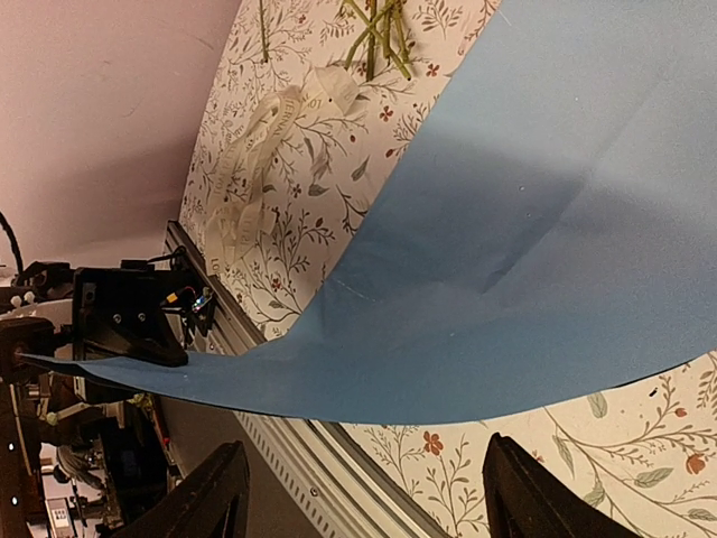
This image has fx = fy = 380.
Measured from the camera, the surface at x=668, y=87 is 0.15 m away.
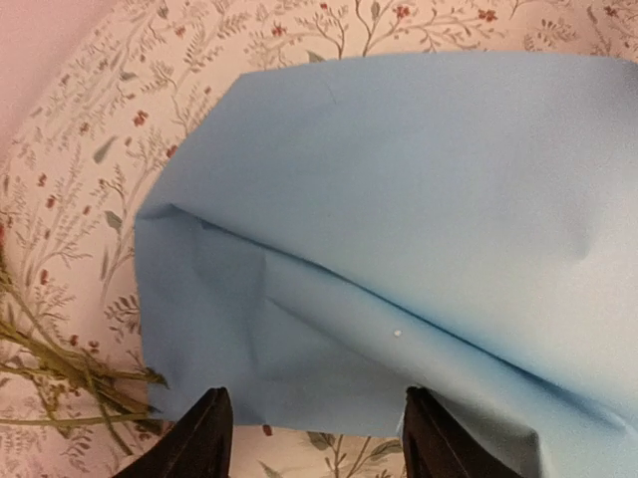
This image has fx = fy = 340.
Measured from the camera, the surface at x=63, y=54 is 0.33 m away.
